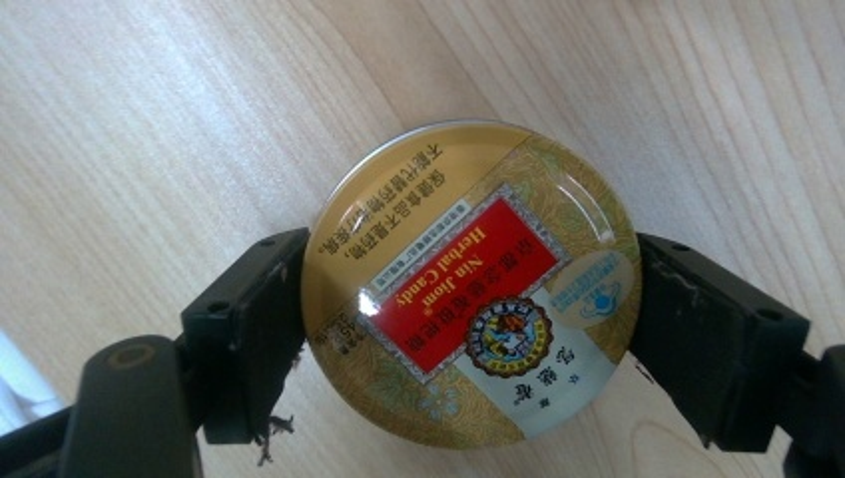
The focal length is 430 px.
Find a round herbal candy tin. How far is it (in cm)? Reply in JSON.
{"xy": [471, 273], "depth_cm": 7.9}
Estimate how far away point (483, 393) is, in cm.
8.4
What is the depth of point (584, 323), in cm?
8.3
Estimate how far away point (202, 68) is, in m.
0.105
